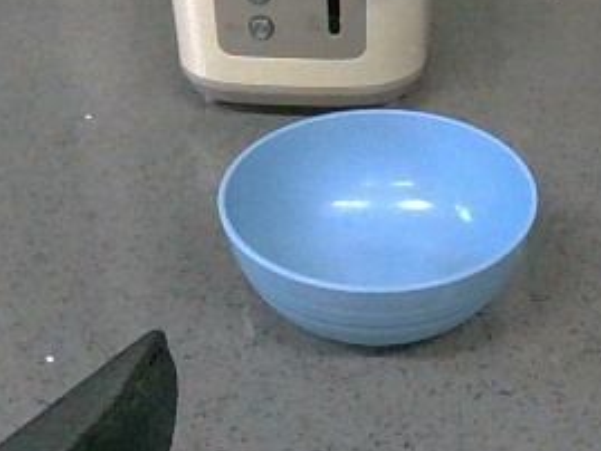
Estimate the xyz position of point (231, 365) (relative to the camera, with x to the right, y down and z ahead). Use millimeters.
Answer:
(-27, 57, 380)

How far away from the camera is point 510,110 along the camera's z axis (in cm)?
54.2

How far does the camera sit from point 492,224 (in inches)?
15.72

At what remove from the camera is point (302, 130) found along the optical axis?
429 mm

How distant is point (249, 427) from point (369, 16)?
0.248 metres

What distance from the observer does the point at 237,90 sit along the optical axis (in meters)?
0.533

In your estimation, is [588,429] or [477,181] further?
[477,181]

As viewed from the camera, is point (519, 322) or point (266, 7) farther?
point (266, 7)

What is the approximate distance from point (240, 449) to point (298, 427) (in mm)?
23

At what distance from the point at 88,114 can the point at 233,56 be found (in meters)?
0.102

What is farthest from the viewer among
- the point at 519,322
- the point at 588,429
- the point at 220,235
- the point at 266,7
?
the point at 266,7

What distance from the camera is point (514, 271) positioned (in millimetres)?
414

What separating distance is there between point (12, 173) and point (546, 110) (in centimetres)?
31.0

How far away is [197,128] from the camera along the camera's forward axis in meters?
0.543

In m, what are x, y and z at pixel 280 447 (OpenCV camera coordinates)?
(-0.006, 0.082, 0.341)

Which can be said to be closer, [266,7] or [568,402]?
[568,402]

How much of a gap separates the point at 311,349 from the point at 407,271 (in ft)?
0.197

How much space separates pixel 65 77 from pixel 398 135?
0.268 metres

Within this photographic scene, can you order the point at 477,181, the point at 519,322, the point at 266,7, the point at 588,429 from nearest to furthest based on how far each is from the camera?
the point at 588,429 → the point at 519,322 → the point at 477,181 → the point at 266,7

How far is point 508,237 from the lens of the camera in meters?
0.377

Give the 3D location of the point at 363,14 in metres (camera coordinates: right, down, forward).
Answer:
(0.035, -0.118, 0.494)

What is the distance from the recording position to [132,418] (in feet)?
0.303

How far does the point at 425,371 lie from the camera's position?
366 mm
